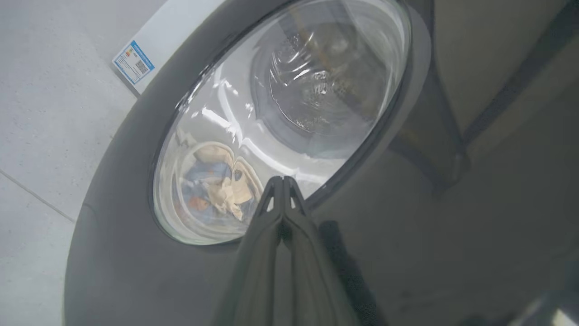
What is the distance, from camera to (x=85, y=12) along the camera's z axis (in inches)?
20.76

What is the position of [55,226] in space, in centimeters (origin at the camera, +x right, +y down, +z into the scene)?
(-47.0, 13.7, 42.1)

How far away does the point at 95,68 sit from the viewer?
0.534 metres

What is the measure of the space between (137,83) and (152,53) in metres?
0.117

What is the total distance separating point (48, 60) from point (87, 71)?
0.076m

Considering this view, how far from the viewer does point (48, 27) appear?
17.94 inches

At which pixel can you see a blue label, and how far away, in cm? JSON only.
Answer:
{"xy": [134, 62], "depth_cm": 50.6}

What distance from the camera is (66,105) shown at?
18.50 inches

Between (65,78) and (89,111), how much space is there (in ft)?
0.279

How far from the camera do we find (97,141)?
51.4 centimetres

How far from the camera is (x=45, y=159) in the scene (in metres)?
0.424

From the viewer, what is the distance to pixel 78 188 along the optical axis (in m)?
0.465

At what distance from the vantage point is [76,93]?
0.489 m

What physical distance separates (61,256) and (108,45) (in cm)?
49.5

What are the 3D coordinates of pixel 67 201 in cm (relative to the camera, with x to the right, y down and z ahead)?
(-46.7, 9.2, 44.5)
